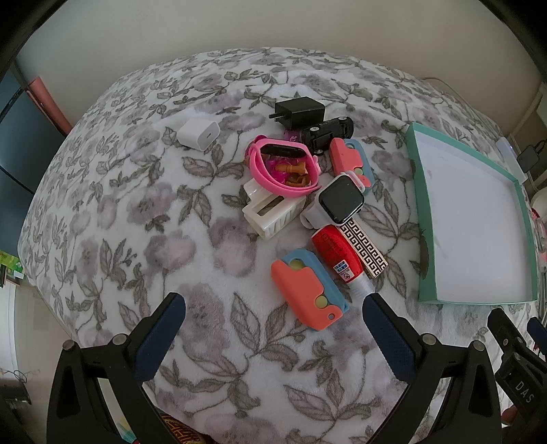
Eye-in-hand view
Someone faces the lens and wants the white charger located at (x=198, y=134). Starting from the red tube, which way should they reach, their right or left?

Right

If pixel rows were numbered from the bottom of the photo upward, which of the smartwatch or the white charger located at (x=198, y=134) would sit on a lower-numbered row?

The smartwatch

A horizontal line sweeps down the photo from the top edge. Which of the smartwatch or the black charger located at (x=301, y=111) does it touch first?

The black charger

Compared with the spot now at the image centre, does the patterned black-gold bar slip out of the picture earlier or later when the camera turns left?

Earlier

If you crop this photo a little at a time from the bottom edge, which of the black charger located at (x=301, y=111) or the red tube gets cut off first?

The red tube

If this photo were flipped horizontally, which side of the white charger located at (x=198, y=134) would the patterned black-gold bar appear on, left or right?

Left

